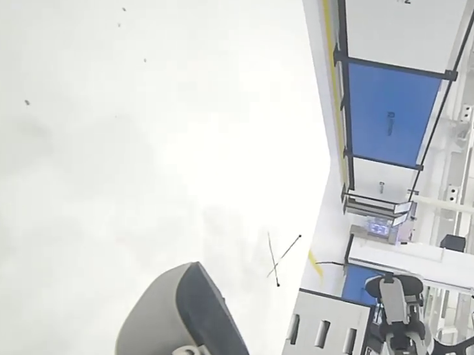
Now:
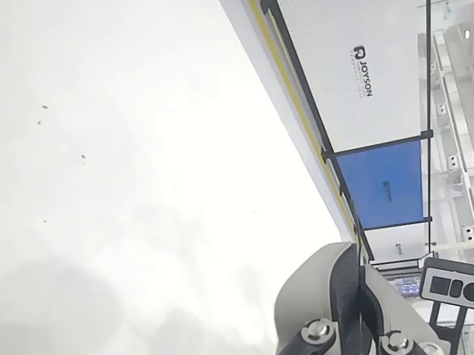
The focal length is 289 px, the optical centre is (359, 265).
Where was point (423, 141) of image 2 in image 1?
[445, 80]
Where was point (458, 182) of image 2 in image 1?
[462, 137]
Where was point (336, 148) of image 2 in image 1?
[351, 52]
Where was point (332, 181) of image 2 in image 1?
[336, 90]
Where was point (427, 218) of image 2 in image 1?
[419, 166]
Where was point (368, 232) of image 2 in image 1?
[356, 160]
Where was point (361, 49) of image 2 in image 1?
out of view
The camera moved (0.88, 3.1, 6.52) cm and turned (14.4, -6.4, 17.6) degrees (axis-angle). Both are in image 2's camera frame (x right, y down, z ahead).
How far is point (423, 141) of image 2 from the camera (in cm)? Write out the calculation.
In image 1: (445, 80)
Lens distortion: small
Without the rotation = (445, 80) rotated by (-14.4, 6.4, -17.6) degrees = (423, 146)
Shift in y = 146 − 141 = 5 px, too small to triangulate
Depth ≈ 256.4 cm
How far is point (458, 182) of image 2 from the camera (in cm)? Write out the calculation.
In image 1: (462, 137)
Lens distortion: small
Without the rotation = (462, 137) rotated by (-14.4, 6.4, -17.6) degrees = (457, 185)
Shift in y = 185 − 182 = 3 px, too small to triangulate
Depth ≈ 602.7 cm
